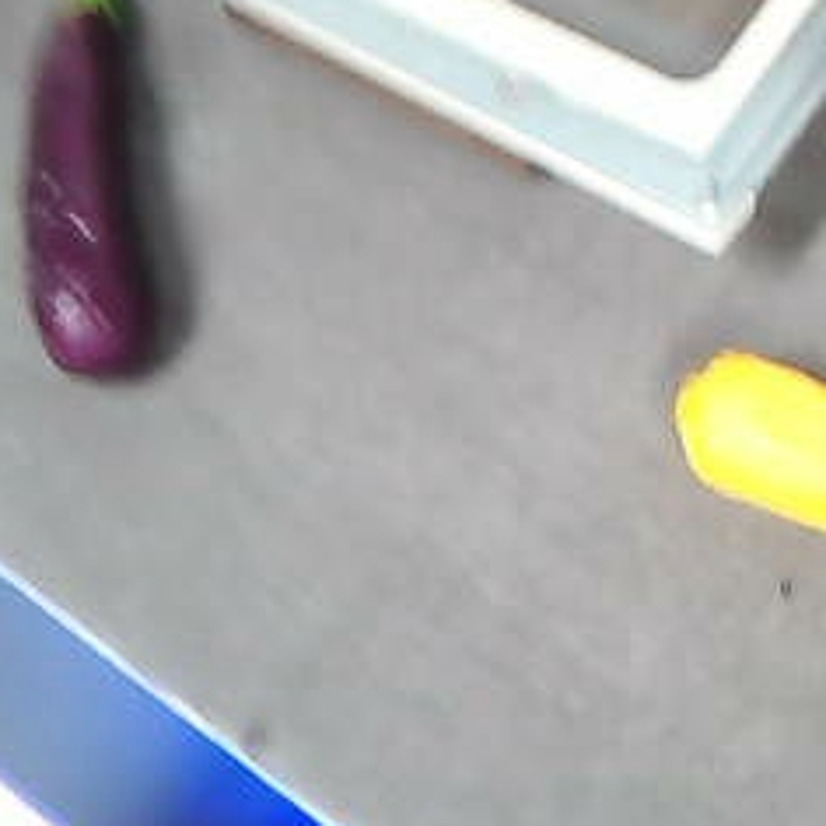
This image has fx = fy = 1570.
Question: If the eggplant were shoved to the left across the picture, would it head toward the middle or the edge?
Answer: the edge

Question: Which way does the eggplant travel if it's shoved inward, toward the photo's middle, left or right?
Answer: right

